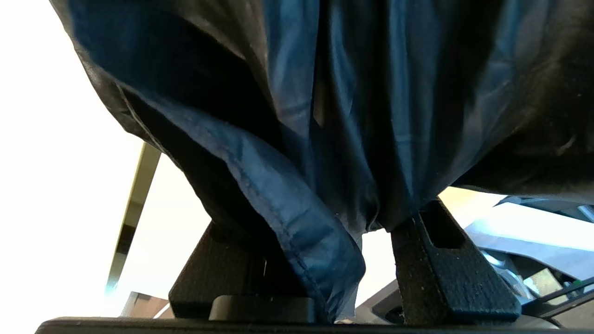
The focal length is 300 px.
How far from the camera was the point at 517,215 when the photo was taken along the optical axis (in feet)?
1.468

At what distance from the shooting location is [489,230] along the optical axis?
1.503ft

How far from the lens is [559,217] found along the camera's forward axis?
0.451 meters

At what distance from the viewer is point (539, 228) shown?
0.451 meters

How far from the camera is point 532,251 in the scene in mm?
471

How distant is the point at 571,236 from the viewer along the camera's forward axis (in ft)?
1.491

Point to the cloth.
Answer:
(325,115)

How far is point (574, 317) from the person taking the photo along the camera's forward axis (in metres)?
0.334
